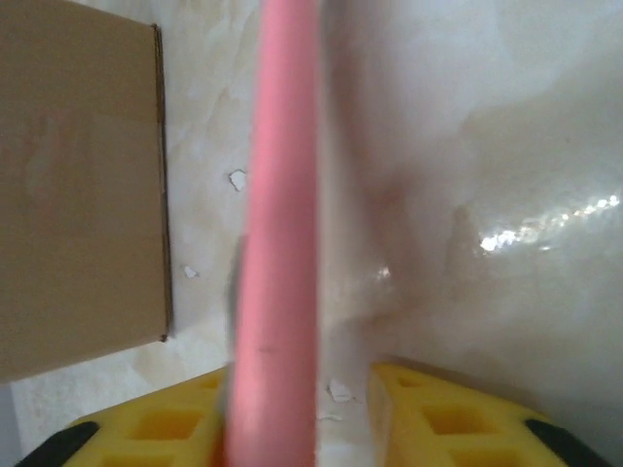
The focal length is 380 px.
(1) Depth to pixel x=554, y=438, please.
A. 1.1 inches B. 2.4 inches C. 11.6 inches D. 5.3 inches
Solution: B
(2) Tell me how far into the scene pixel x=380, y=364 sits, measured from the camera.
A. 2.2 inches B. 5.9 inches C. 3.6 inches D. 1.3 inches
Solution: C
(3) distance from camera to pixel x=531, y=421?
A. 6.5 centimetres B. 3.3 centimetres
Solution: A
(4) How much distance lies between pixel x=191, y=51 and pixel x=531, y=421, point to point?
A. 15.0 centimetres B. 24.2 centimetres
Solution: A
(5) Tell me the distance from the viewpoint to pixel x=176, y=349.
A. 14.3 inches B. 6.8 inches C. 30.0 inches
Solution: B
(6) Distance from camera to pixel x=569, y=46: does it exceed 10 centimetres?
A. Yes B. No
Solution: B
